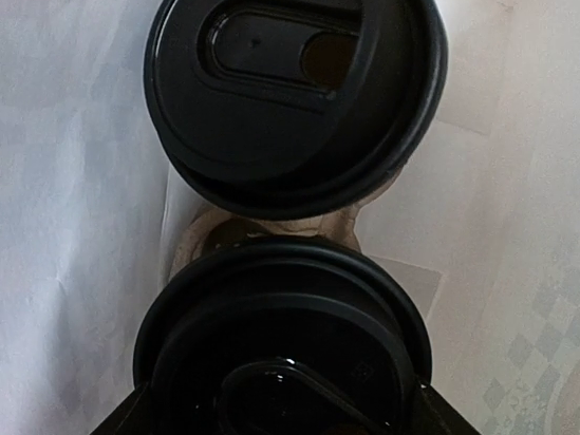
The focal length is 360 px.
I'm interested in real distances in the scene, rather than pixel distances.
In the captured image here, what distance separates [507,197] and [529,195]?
0.017 meters

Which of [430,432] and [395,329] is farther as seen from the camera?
[395,329]

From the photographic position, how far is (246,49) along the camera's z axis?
0.287 ft

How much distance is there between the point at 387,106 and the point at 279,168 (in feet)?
0.092

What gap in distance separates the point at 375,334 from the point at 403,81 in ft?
0.189

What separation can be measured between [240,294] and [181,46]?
0.228 feet

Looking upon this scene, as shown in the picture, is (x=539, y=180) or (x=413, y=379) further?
(x=539, y=180)

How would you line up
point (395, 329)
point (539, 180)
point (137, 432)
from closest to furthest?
1. point (137, 432)
2. point (395, 329)
3. point (539, 180)

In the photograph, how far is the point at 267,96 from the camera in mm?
83

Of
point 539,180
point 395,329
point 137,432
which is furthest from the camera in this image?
point 539,180

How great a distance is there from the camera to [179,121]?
0.094 m

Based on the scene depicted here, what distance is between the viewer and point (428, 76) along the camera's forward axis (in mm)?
74

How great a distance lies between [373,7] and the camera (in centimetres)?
6.5

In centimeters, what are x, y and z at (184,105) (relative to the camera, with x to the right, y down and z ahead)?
(-2.9, -3.1, 9.3)

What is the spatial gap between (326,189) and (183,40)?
59 mm

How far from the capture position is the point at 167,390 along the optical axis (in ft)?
0.262

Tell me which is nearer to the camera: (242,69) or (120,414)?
(120,414)

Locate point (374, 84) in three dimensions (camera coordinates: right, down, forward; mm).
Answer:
(18, -28, 72)

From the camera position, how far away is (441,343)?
23.6 centimetres

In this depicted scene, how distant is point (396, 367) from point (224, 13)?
0.102 meters

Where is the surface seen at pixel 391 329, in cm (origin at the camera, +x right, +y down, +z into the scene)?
(2.4, 2.7, 8.3)

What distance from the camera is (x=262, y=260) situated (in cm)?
9.2

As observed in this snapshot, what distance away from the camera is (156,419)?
0.252 feet
